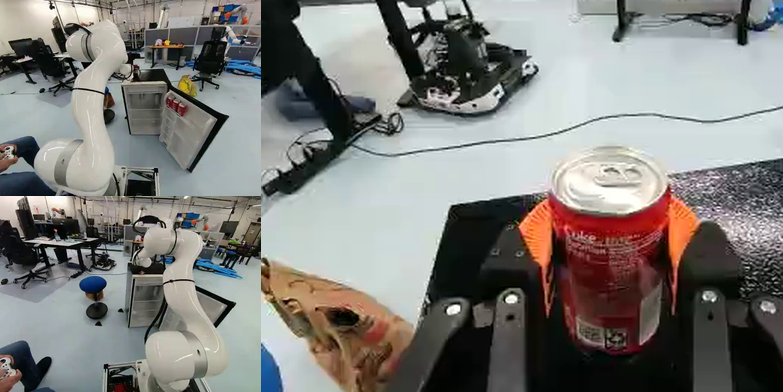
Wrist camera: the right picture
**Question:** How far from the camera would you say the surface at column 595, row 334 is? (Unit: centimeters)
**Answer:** approximately 19.9 cm

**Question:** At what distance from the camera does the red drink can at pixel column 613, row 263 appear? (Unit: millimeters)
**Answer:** approximately 165 mm

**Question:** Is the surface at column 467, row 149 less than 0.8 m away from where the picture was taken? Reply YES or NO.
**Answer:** NO

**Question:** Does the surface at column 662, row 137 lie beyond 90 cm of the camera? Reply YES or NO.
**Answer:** YES

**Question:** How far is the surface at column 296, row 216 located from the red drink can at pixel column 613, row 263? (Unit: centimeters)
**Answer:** approximately 177.8 cm

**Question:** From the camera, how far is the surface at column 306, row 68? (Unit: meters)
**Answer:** approximately 1.671 m

